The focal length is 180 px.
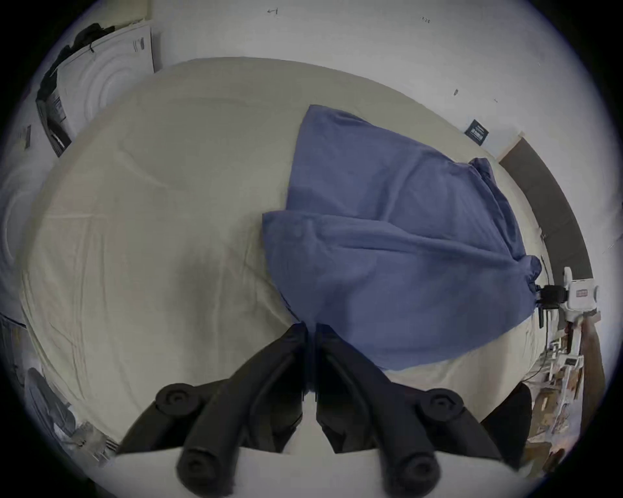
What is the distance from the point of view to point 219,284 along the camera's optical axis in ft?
0.415

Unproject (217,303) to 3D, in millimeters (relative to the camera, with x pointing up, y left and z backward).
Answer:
(-40, 69, -121)

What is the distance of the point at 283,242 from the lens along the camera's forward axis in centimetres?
14.7

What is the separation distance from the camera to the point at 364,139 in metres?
0.248

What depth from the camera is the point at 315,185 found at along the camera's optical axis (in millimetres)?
182

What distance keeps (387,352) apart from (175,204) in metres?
0.238

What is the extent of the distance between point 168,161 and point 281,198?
0.152m

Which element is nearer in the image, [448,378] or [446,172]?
[448,378]

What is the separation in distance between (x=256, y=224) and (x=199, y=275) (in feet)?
0.209

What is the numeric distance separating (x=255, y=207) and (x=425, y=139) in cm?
43.1

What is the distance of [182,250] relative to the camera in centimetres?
12.9

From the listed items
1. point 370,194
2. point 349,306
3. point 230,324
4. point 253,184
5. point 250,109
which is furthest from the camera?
point 250,109

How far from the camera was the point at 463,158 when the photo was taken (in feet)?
1.260

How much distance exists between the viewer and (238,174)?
0.169 meters

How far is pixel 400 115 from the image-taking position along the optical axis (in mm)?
368

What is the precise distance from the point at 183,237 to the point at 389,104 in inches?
23.60

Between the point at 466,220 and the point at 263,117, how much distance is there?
36.0 cm

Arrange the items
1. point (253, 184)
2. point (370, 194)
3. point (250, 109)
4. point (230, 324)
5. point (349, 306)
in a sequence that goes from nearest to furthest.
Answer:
point (230, 324)
point (349, 306)
point (253, 184)
point (370, 194)
point (250, 109)

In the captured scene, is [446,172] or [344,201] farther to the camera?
[446,172]

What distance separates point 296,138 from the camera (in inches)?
8.29

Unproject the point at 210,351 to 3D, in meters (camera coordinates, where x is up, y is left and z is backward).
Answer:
(-0.073, 0.072, -0.106)

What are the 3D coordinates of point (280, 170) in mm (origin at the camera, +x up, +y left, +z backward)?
(84, 33, -182)
